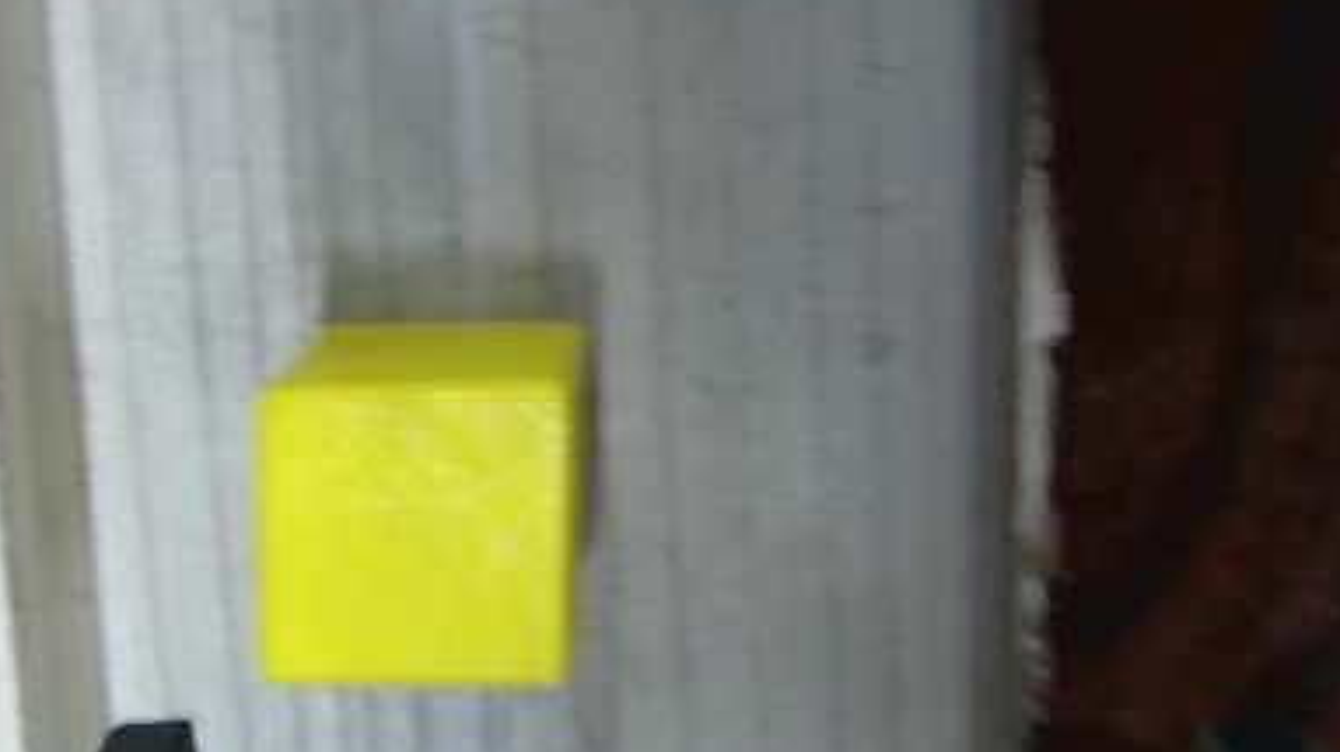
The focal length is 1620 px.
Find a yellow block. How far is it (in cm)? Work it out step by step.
Pixel: (421, 442)
Edge pixels: (260, 503), (575, 503)
Apparent size = 575 - 260 = 315 px
Actual size: about 4.8 cm
Distance from the camera = focal length * actual size / apparent size = 1620 * 4.8 / 315 = 24.7 cm
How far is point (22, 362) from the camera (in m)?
0.271
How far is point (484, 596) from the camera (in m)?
0.250
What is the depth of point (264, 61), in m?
0.286
